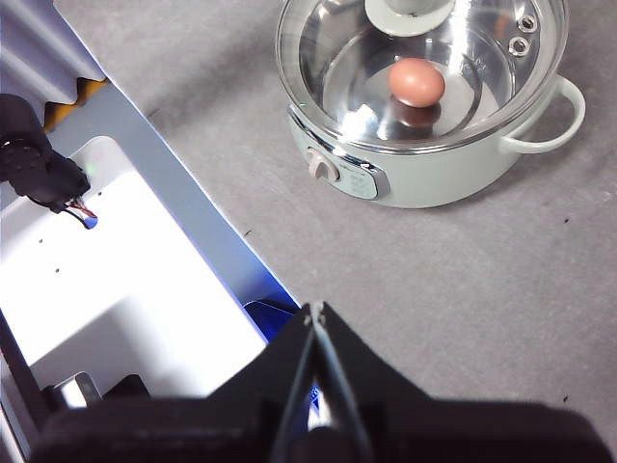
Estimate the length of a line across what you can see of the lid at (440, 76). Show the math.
Physical size ~ 22.1 cm
Opposite edges: (281, 76), (550, 76)
Size in pixels = 550 - 281 = 269 px
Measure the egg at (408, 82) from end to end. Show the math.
Physical size ~ 5.4 cm
Opposite edges: (388, 82), (444, 82)
Size in pixels = 444 - 388 = 56 px
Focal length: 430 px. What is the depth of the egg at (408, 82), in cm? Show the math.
Depth = focal length * physical size / size in pixels = 430 * 5.4 / 56 = 41.5 cm
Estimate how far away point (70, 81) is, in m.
1.587
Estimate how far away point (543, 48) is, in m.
0.347
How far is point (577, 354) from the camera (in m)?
0.387
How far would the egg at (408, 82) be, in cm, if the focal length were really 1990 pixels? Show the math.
Depth = focal length * physical size / size in pixels = 1990 * 5.4 / 56 = 191.9 cm
